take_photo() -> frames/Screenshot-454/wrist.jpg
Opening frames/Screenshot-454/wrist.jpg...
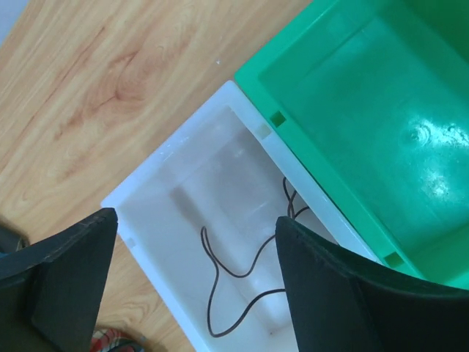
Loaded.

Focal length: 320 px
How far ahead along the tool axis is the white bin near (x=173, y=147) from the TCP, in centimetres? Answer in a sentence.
Along where the gripper points, the separation between its tips and the white bin near (x=173, y=147) is 5.5 centimetres.
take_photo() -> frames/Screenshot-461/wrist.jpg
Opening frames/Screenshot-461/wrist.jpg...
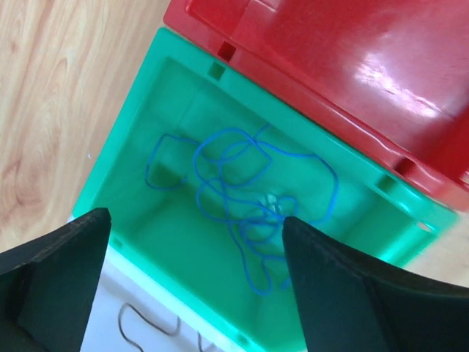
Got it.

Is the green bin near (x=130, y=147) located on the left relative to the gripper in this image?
yep
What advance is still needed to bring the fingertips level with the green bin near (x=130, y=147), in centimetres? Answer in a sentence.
For the fingertips to be even with the green bin near (x=130, y=147), the arm must advance 4.6 centimetres.
